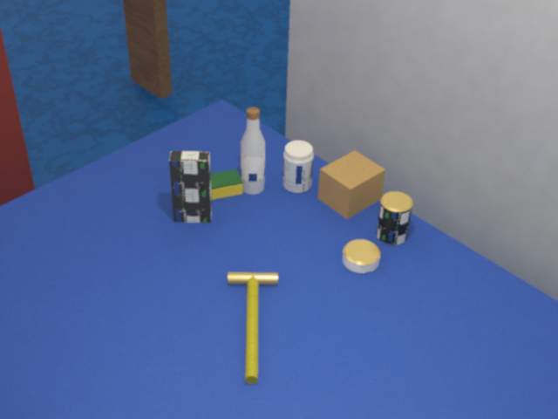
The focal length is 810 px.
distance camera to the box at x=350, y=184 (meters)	1.95
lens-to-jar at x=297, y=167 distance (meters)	2.01
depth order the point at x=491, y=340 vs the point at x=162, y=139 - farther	point at x=162, y=139
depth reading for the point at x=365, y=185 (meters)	1.97
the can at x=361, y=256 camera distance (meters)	1.84
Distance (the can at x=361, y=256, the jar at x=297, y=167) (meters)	0.30
